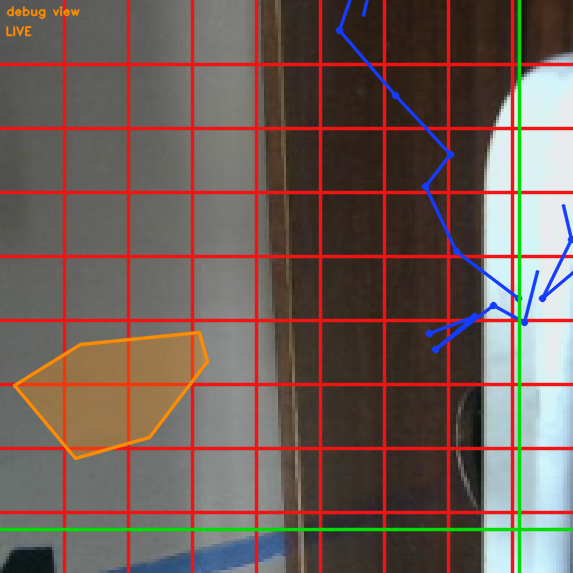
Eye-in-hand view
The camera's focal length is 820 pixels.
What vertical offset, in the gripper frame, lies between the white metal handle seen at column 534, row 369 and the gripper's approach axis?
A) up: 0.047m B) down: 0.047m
A
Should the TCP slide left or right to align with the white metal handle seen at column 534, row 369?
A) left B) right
B
